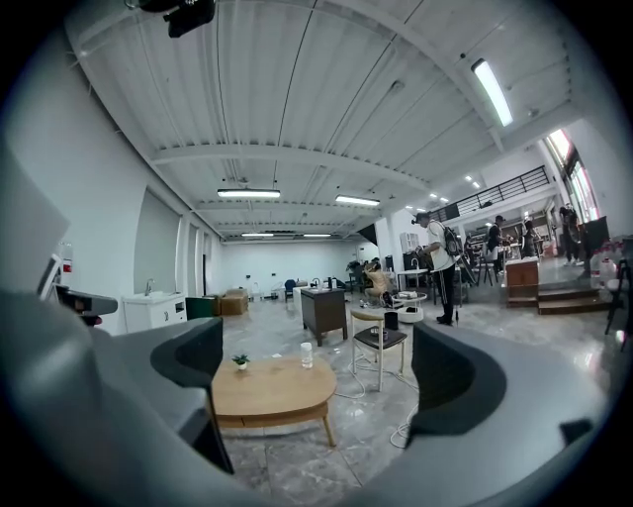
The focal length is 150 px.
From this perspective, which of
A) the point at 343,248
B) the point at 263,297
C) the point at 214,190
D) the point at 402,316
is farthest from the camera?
the point at 343,248

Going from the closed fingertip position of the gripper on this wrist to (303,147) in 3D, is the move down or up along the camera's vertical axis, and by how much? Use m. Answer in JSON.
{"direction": "up", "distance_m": 1.599}

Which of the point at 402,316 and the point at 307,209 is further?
the point at 307,209

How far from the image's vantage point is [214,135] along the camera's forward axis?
148.3cm

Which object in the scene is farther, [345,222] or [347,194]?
[345,222]

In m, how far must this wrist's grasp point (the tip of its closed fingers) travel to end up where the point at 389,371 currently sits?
1.649

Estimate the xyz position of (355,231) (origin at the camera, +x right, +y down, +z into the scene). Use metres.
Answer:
(1.446, -0.635, 5.110)

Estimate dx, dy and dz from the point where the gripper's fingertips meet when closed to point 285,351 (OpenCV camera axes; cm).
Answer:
(-38.4, 131.4, 164.9)

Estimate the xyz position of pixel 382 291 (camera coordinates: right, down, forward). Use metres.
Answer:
(1.746, 1.092, 3.565)

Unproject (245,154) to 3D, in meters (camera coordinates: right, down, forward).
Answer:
(-0.947, -1.301, 1.751)

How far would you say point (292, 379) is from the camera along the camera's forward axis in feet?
2.159

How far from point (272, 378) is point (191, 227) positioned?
4.471m

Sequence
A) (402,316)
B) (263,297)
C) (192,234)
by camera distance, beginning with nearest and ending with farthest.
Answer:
(402,316) < (192,234) < (263,297)

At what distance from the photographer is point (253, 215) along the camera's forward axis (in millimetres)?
4237

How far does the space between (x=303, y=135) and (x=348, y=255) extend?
14.625ft

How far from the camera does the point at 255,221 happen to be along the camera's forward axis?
184.76 inches

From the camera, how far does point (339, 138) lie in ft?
6.091

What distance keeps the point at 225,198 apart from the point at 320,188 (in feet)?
7.579

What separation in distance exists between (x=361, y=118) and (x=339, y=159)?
2.501 ft

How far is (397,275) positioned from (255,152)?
4.407 meters

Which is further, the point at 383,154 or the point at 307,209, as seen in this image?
the point at 307,209

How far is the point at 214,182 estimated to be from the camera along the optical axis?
98.55 inches

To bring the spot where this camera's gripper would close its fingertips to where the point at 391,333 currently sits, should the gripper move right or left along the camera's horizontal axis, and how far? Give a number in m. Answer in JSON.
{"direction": "right", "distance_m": 0.701}

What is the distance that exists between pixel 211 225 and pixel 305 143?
13.088ft

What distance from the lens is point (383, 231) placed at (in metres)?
4.780

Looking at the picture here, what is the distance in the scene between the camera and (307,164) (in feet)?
7.923

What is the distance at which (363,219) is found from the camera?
194.53 inches
